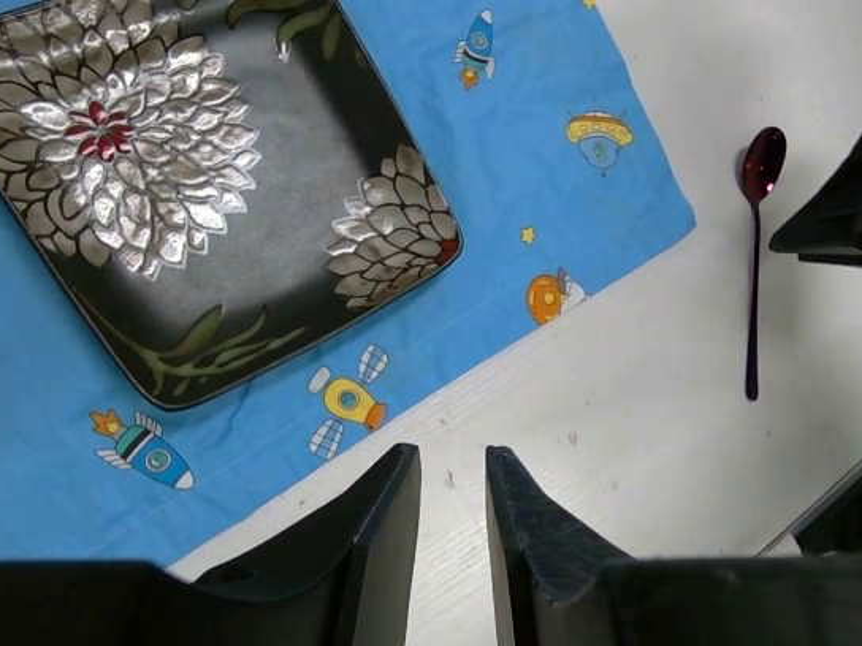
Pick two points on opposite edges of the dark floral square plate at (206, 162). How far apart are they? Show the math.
Actual size ≈ 19.2 cm
Opposite edges: (37, 244), (365, 57)
Size in pixels = √((365 − 37)² + (244 − 57)²) = 378 px
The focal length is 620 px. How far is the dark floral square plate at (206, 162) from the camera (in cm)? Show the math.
Depth = focal length × actual size ÷ size in pixels = 620 × 19.2 ÷ 378 = 31.5 cm
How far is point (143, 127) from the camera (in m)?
0.31
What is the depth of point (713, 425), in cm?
46.0
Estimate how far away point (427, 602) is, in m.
0.37
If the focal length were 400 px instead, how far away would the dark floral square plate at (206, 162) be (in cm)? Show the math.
Depth = focal length × actual size ÷ size in pixels = 400 × 19.2 ÷ 378 = 20.3 cm
